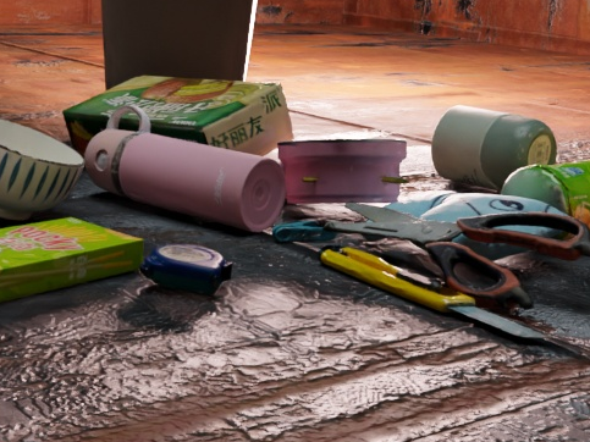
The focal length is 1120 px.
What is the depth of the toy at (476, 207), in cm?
91.9
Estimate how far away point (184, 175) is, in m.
0.981
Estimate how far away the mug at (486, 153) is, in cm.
118.6
